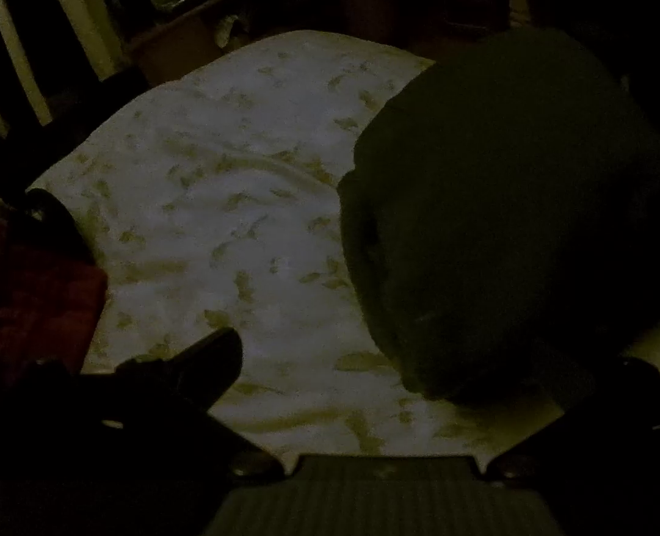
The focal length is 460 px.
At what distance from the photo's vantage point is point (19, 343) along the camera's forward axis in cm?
48.6

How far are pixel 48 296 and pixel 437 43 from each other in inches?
67.74

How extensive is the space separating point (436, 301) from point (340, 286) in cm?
18.4

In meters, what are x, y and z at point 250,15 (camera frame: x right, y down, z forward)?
(-0.340, -0.964, 1.550)

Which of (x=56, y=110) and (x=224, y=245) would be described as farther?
(x=56, y=110)

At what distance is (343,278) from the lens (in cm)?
40.5

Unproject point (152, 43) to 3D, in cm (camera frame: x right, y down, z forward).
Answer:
(-70.4, -82.3, 147.6)

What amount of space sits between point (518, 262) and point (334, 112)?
44.1 centimetres

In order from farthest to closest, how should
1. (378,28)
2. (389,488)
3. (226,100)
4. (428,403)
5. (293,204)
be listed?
(378,28), (226,100), (293,204), (428,403), (389,488)

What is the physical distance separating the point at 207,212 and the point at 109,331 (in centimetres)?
20.6

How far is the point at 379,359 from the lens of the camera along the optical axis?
0.341 meters

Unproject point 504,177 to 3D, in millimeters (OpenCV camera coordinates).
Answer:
(92, -47, 223)

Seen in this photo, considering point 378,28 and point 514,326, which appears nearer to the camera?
point 514,326

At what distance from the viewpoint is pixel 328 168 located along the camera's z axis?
1.692 feet

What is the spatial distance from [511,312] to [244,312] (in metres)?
0.285

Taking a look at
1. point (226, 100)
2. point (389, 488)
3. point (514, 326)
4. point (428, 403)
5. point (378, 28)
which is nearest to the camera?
point (389, 488)

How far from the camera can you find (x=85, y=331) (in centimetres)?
55.1

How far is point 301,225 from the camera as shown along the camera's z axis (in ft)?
1.534

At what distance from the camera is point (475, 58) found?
0.293m

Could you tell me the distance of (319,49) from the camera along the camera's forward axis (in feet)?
2.374

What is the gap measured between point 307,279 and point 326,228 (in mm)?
60

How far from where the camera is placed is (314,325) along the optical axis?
0.388 meters

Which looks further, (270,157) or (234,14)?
(234,14)
